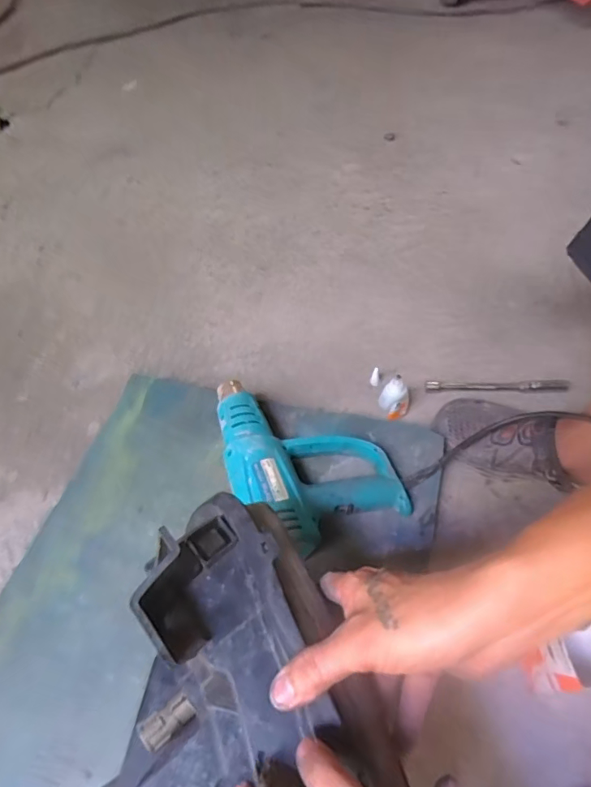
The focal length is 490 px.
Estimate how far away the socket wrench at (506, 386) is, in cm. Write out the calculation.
Edges: (424, 387), (570, 386)
Real size parallel to the image plane ≈ 21.3 cm
Size in the image = √((570 − 424)² + (387 − 386)²) = 146 px
Distance from the camera = focal length × real size ÷ size in the image = 490 × 21.3 ÷ 146 = 71.5 cm
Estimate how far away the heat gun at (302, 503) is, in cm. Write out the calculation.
Edges: (217, 419), (412, 507)
Real size parallel to the image plane ≈ 26.4 cm
Size in the image = √((412 − 217)² + (507 − 419)²) = 214 px
Distance from the camera = focal length × real size ÷ size in the image = 490 × 26.4 ÷ 214 = 60.4 cm
